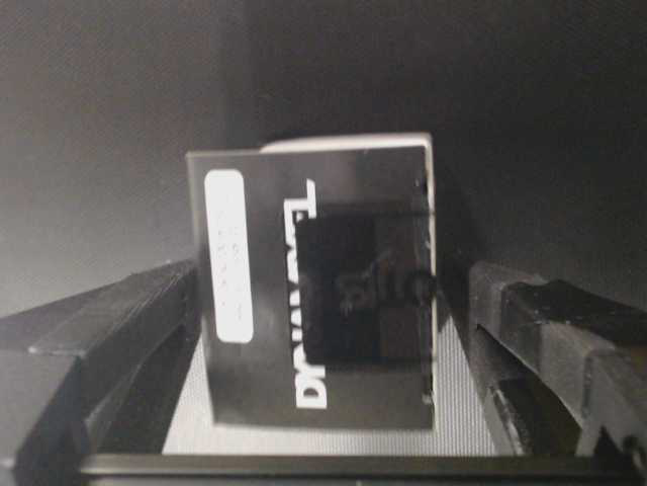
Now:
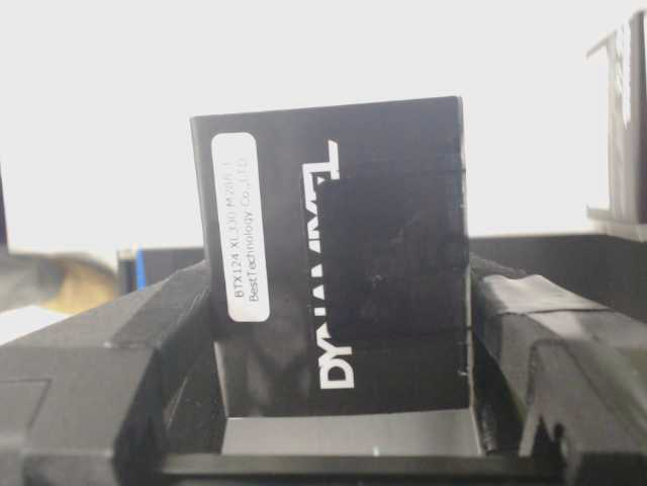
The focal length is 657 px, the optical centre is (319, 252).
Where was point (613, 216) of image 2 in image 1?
out of view
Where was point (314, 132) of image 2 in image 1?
moved
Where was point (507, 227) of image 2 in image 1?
out of view
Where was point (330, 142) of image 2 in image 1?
moved
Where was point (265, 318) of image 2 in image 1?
moved
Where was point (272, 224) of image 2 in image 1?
moved
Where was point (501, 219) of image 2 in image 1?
out of view
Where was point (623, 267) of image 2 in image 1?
out of view
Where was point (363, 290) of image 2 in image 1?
moved
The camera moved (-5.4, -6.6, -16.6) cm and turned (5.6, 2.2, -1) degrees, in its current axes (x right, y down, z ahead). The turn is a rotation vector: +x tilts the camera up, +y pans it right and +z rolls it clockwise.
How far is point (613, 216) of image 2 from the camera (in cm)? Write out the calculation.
Same point in image 1: out of view, so can't triangulate
Depth ≈ 20.2 cm
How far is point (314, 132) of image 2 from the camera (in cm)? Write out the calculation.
Same point in image 1: it moved, so can't triangulate
Depth ≈ 11.4 cm
